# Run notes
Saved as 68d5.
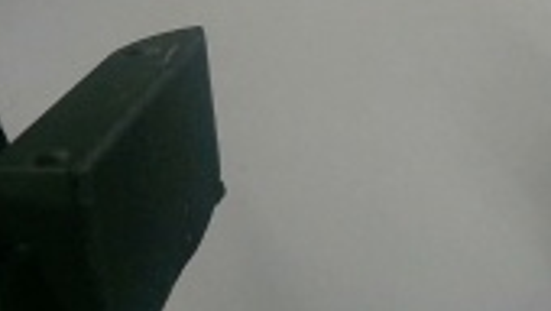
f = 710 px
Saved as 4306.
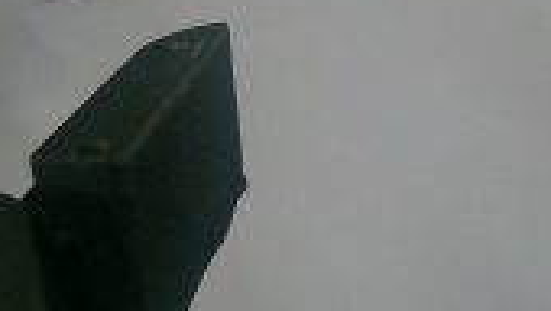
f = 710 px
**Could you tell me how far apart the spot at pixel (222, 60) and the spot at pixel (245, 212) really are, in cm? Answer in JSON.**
{"answer_cm": 17.1}

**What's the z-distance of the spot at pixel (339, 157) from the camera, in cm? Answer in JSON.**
{"answer_cm": 25.9}

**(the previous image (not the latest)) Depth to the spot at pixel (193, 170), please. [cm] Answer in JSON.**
{"answer_cm": 10.0}

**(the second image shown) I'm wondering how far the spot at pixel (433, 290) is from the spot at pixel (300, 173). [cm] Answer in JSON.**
{"answer_cm": 6.8}

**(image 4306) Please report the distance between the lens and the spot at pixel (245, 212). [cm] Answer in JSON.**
{"answer_cm": 26.7}

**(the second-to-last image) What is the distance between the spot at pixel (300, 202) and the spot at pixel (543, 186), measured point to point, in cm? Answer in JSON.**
{"answer_cm": 6.1}

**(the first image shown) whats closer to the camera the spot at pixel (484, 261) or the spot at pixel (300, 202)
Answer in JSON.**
{"answer": "spot at pixel (484, 261)"}

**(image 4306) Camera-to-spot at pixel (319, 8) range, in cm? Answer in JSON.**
{"answer_cm": 29.6}

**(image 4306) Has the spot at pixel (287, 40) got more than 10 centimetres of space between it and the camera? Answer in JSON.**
{"answer": true}

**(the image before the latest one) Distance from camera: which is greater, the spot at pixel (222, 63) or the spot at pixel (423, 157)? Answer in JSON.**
{"answer": "spot at pixel (222, 63)"}

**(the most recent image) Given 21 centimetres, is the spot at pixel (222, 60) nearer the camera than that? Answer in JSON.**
{"answer": true}

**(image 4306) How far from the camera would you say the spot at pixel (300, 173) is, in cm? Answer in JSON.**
{"answer_cm": 26.3}

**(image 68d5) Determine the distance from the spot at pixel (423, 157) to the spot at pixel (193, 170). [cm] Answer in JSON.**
{"answer_cm": 8.4}

